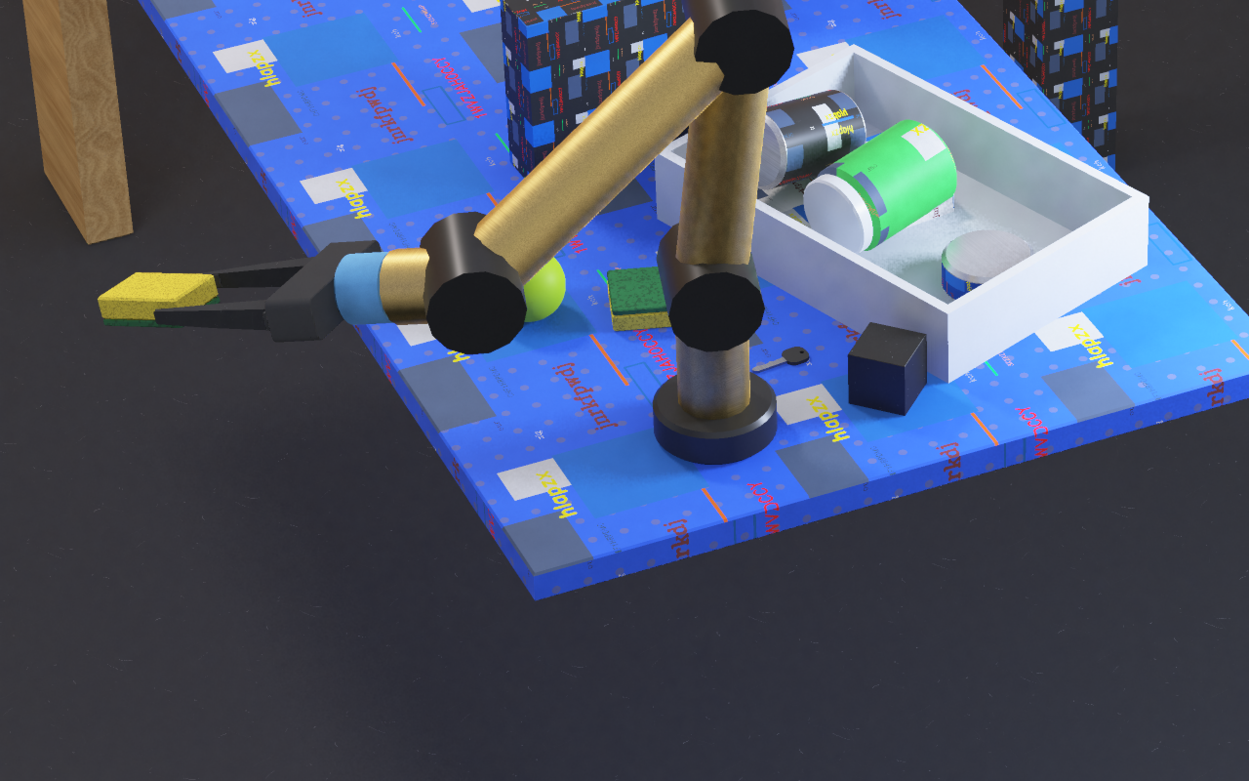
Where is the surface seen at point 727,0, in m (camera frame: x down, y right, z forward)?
(-0.322, 0.085, 4.219)

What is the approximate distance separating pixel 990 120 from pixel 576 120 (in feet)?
1.274

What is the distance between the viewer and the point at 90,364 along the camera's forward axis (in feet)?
19.932

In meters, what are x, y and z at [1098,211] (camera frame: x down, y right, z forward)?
(-0.164, 0.434, 4.689)

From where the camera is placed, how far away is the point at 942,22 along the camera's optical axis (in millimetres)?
5043

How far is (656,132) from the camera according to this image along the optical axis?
422.7cm

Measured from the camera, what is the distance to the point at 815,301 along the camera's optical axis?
4.645 metres

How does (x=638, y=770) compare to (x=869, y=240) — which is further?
(x=638, y=770)

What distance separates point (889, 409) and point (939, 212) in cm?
31.0

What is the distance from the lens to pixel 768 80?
167.14 inches

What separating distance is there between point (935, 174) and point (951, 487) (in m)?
1.183

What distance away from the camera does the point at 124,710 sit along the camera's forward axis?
5542 mm

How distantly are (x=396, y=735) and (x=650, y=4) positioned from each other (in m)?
1.062

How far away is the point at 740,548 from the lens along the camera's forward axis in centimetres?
573.3

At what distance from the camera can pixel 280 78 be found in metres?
5.008

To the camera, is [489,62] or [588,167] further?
[489,62]

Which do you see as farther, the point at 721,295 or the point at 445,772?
the point at 445,772

